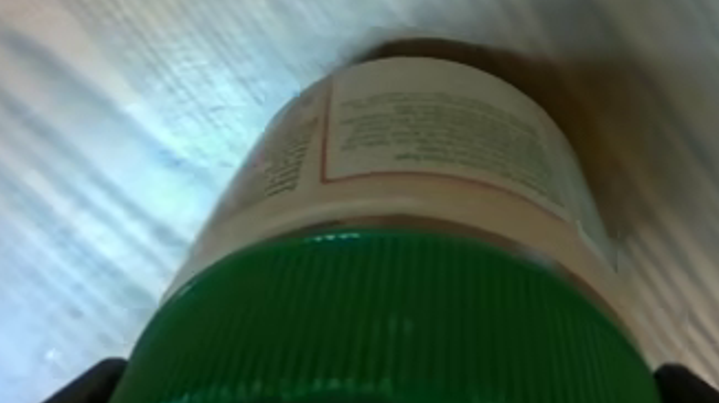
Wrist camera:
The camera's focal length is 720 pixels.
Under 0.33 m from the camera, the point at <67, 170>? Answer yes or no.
Yes
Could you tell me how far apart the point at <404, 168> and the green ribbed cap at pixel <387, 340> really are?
Around 0.028 m
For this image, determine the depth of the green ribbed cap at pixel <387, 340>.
Around 0.065 m
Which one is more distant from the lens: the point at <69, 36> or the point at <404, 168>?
The point at <69, 36>
